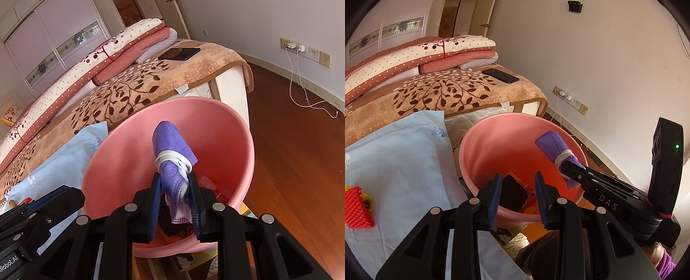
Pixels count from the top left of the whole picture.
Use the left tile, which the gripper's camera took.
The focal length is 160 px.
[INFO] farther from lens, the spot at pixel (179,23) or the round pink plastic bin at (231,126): the spot at pixel (179,23)
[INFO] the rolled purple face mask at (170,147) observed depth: 13.0cm
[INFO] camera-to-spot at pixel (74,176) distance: 27.6cm
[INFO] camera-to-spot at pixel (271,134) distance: 70.2cm
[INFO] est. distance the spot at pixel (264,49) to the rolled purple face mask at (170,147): 140.4cm
